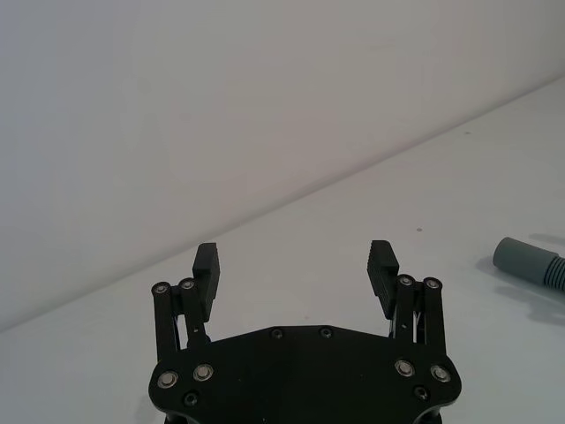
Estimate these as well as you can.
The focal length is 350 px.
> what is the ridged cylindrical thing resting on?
the pale flat surface
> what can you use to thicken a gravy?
flour or cornstarch
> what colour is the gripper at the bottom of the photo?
the gripper is black.
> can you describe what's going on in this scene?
a two-fingered gripper is open over a mostly bare, pale surface with a plain wall behind it. a cylindrical object with a ridged section is partly in view at the right edge. nothing is being held.
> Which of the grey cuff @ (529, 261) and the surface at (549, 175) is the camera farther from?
the surface at (549, 175)
